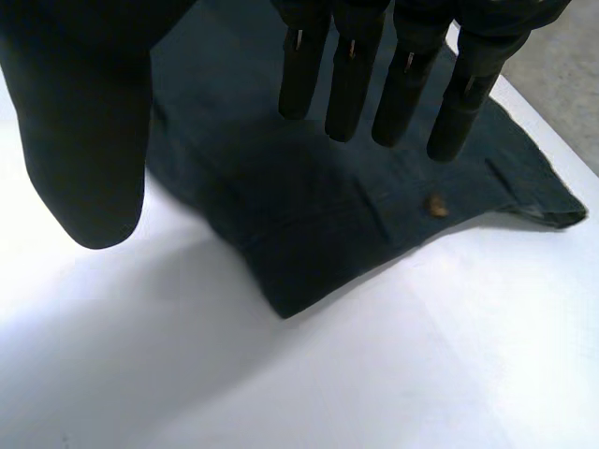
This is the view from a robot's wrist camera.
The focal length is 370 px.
[request] From where this photo was taken, how far away is point (x=574, y=45), in mm? No need to be exact. Format: JSON
[reply] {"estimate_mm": 554}
[request] How far back from the lens is point (x=589, y=160), in mm? No need to be exact. Format: JSON
[reply] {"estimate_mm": 569}
[request] Checking: how far is point (x=561, y=25) from my camera right now, in mm? No need to be exact. Format: JSON
[reply] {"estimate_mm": 560}
[request] Estimate how far from the lens point (x=572, y=37) is. (in mm) No need to be exact. Format: JSON
[reply] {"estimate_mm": 554}
[request] How far is point (x=556, y=79) from where the picture was taken, in mm? No need to be exact. Format: JSON
[reply] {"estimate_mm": 580}
[request] What depth does the camera see point (x=502, y=102) at, in mm? No need to be exact. Format: JSON
[reply] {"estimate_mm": 574}
[request] how far apart point (x=589, y=160) and point (x=561, y=25)
(in mm) No need to be exact. Format: JSON
[reply] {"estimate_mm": 211}
[request] What distance separates point (x=536, y=46) from the camera, in mm? No need to be exact. Format: JSON
[reply] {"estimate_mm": 591}
